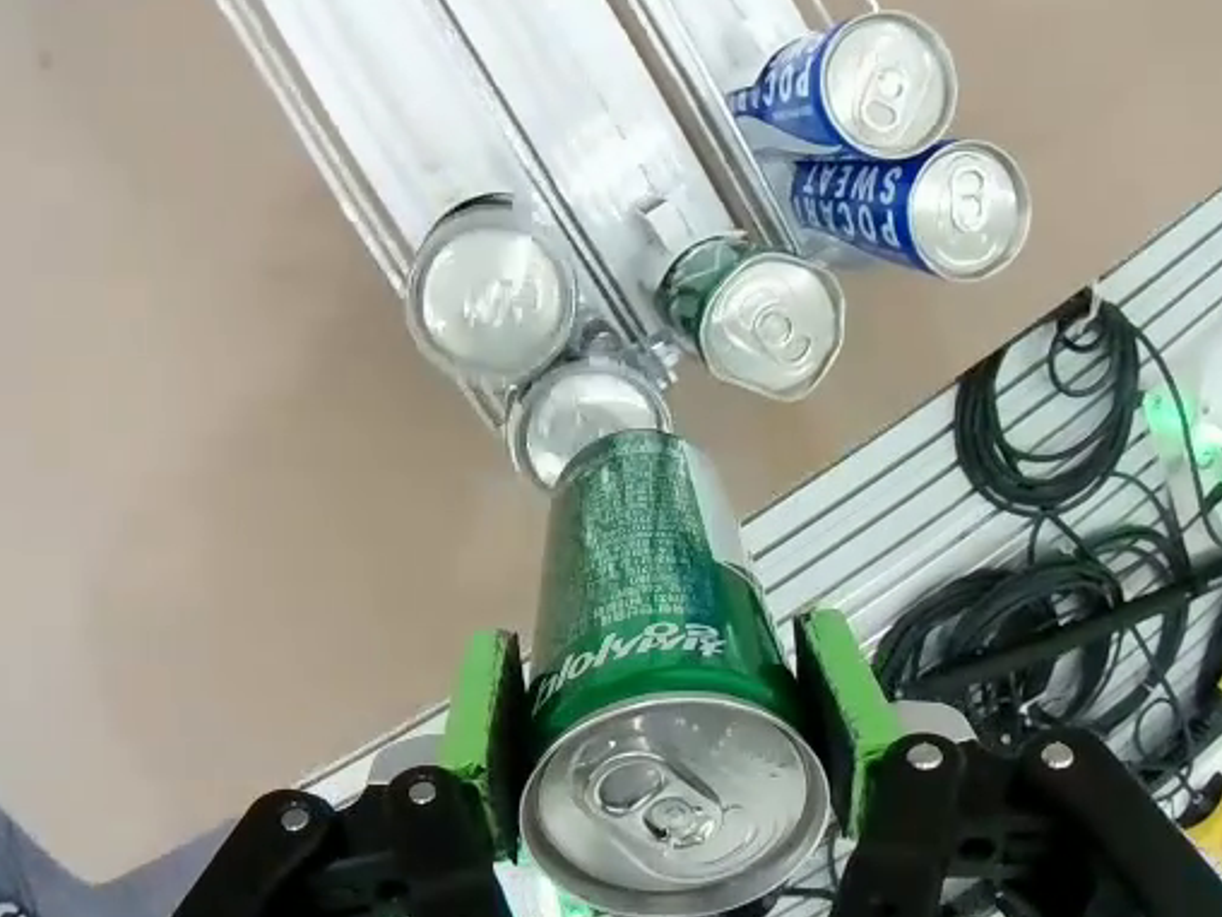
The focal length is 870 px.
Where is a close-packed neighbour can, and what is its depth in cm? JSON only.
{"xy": [944, 213], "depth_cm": 29.7}
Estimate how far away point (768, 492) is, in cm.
46.7
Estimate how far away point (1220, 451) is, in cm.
65.1
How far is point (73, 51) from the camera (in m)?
0.33
